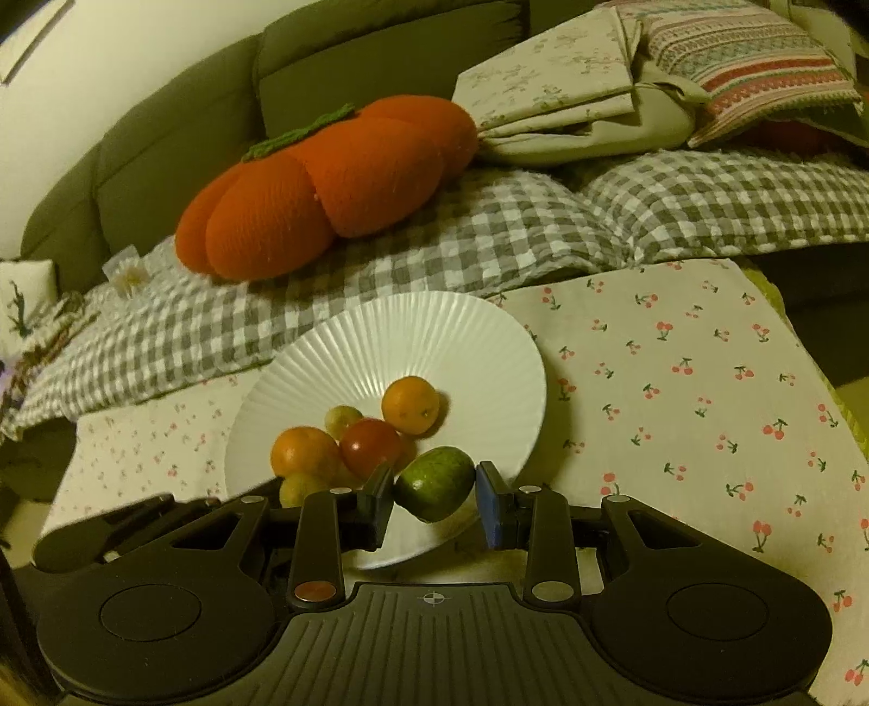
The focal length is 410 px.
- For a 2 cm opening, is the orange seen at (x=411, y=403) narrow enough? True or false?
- false
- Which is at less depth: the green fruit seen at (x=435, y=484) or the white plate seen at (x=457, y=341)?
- the green fruit
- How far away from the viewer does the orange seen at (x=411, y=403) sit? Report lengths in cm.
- roughly 24.4 cm
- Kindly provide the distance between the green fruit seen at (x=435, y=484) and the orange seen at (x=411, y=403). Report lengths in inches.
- roughly 4.6 in
